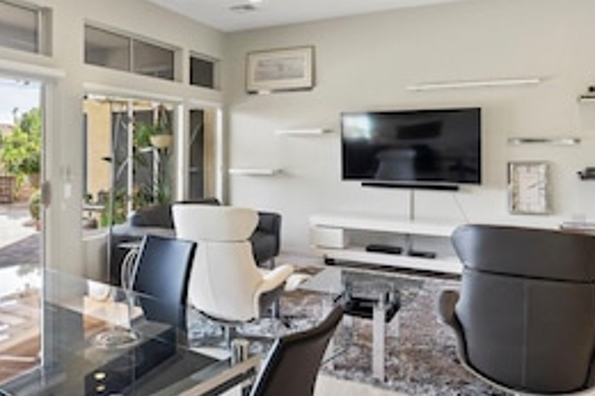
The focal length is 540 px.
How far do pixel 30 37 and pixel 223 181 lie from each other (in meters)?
3.74

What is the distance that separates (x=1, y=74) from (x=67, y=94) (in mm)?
753

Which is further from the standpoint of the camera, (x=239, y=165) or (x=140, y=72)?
(x=239, y=165)

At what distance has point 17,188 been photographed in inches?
163

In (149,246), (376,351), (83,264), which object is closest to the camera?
(149,246)

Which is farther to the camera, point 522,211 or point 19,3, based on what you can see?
point 522,211

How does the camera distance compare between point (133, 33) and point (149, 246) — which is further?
point (133, 33)

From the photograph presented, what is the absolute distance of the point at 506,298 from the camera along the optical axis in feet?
10.0

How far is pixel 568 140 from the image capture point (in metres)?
6.21

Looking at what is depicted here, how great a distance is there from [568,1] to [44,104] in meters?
5.29

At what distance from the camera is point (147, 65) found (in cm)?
580

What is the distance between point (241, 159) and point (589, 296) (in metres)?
5.03

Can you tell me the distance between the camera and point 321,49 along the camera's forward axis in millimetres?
6975

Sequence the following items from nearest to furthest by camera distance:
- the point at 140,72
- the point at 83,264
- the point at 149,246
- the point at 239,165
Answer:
the point at 149,246
the point at 83,264
the point at 140,72
the point at 239,165

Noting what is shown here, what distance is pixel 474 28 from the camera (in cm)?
642

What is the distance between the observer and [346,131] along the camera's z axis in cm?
677

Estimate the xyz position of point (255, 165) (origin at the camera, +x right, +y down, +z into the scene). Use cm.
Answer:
(-67, -48, 744)

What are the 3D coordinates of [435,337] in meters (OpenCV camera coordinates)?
(0.89, 0.95, 4.52)

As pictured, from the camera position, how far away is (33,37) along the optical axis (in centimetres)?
413

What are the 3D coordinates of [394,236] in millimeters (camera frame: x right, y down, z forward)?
(969, 371, 6894)

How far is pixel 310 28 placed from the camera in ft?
23.0

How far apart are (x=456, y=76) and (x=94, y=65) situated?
3986 mm

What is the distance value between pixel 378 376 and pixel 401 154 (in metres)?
3.37
